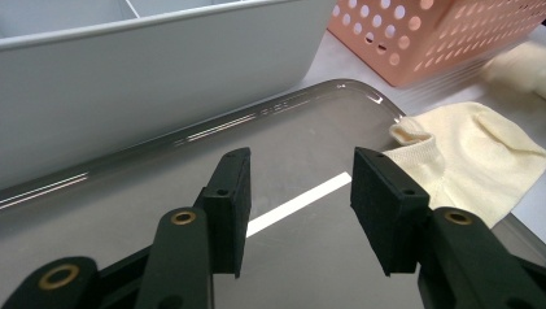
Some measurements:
Prompt: I want to know how far the cream sock @ (471, 155) is from the spot at pixel (270, 112). Roughly is fine. Don't use digits.
Response: fifteen centimetres

Prompt: I want to know how far the spot at pixel (44, 194) is from the spot at pixel (375, 25). Roughly is fine. Don't use digits.
Response: twenty-five centimetres

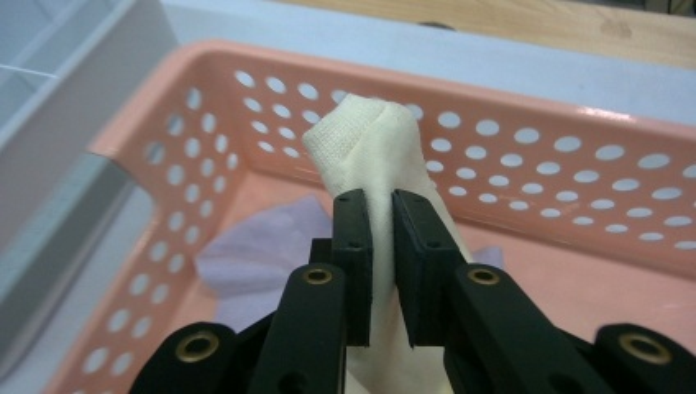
Prompt: I want to know how far the lavender cloth @ (263, 253) is from the pink perforated basket @ (575, 173). Roughly is fine. Don't use digits.
Response: fourteen centimetres

Prompt: I want to know how far the cream cloth @ (371, 148) is from the spot at pixel (473, 51). Roughly is fine. Don't use digits.
Response: nineteen centimetres

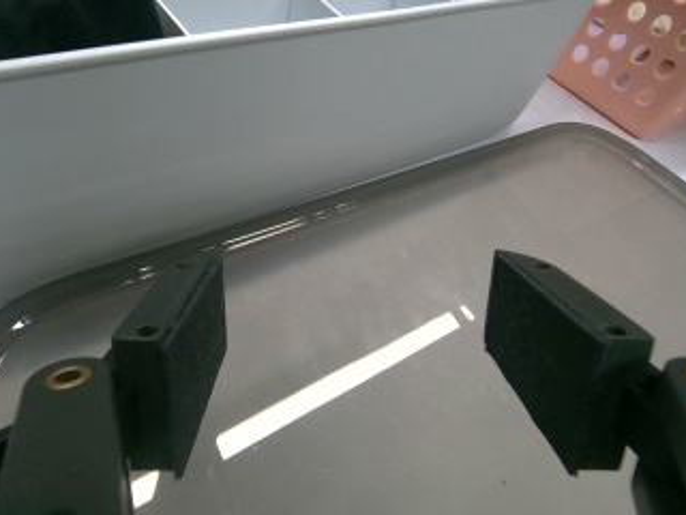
Prompt: I want to know how far the grey metal tray @ (500, 215) is from the spot at pixel (389, 301). Roughly is fine. Don't use digits.
Response: eight centimetres

Prompt: I want to know how far the spot at pixel (376, 86) is from the spot at pixel (144, 254). Roughly is fine. Don't use digits.
Response: nine centimetres

